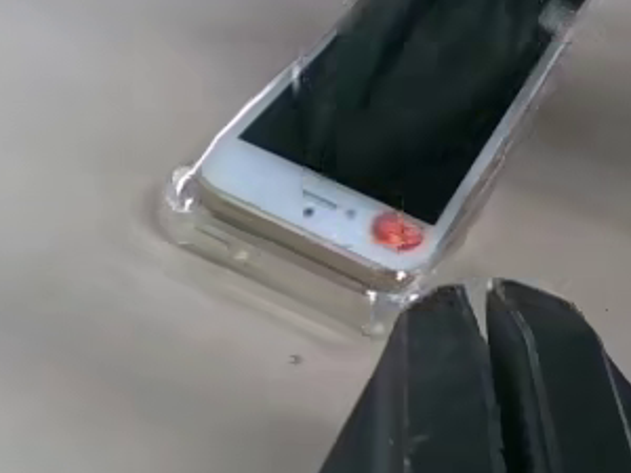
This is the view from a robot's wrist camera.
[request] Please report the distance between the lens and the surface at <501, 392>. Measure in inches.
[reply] It's about 2.8 in away.
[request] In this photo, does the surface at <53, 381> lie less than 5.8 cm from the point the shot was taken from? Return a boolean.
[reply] False
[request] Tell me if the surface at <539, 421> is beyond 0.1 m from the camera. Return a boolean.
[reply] False
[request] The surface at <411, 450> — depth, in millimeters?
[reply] Depth: 65 mm.
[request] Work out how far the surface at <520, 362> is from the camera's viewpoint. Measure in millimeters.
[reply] Depth: 72 mm.
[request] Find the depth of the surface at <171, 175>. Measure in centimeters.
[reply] Close to 18.0 cm.
